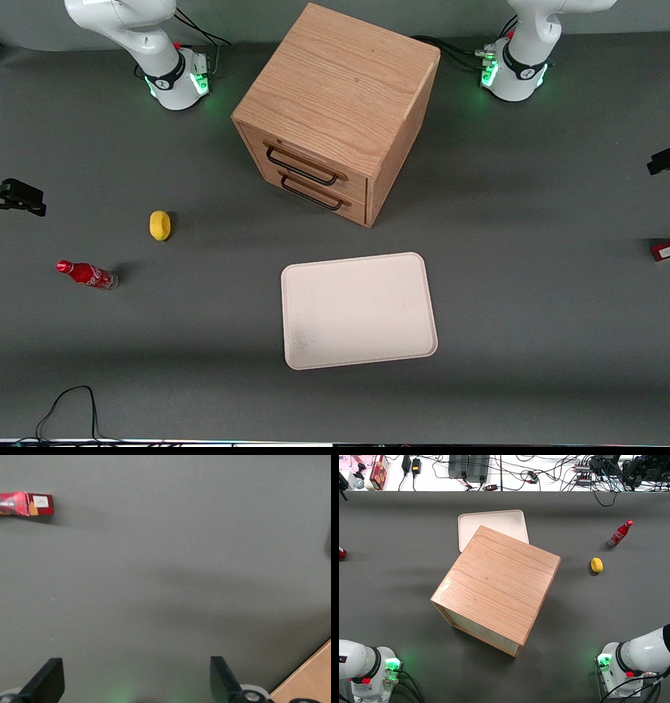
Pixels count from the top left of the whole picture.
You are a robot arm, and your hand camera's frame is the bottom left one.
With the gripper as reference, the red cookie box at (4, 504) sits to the left.
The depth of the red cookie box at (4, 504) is 44 centimeters.
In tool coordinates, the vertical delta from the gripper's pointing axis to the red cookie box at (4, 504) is 13 centimeters up.
